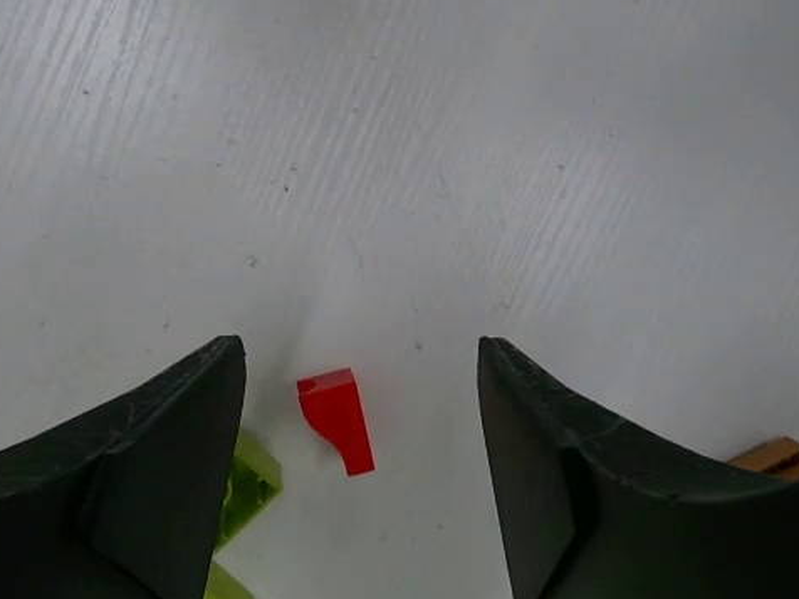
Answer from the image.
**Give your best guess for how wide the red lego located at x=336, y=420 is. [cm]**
1.7

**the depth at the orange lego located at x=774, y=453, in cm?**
24.7

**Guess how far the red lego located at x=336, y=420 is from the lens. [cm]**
21.3

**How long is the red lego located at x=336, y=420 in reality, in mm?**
34

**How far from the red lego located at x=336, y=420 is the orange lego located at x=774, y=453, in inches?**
6.6

